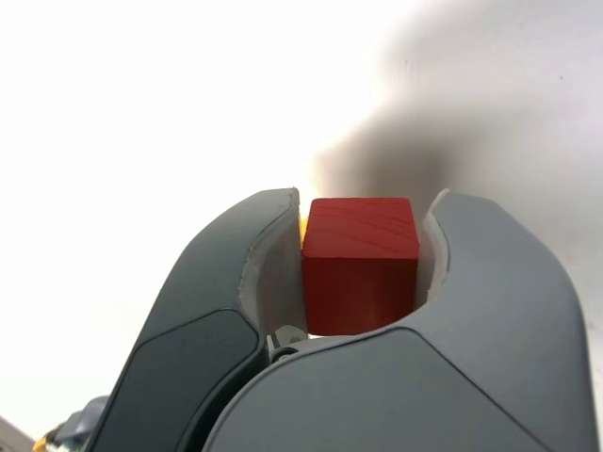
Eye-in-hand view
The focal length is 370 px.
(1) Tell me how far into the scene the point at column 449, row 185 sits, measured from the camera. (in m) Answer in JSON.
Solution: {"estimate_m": 0.222}
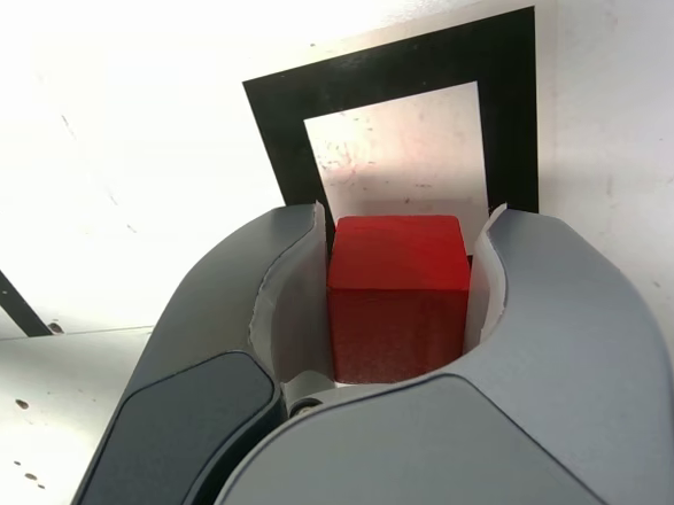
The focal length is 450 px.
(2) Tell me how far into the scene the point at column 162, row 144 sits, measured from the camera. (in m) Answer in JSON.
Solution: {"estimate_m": 0.179}
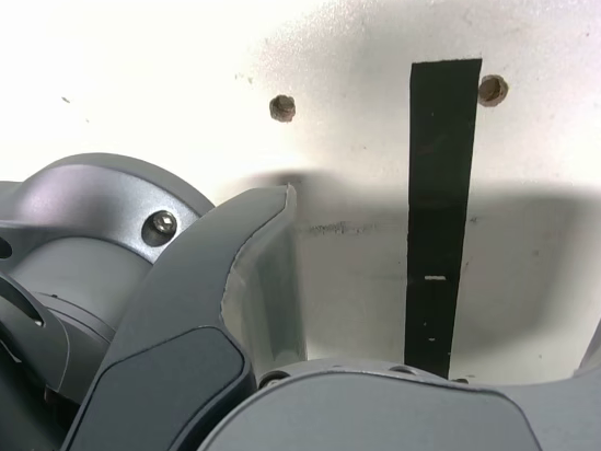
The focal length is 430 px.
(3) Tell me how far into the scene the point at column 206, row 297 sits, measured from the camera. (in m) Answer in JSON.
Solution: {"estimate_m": 0.081}
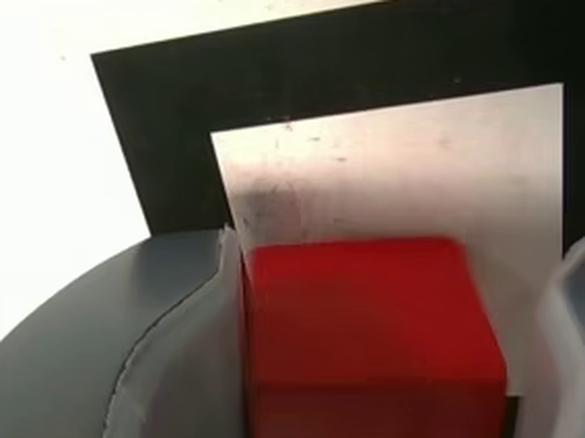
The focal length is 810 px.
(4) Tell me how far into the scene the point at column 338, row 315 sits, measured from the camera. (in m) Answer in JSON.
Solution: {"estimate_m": 0.137}
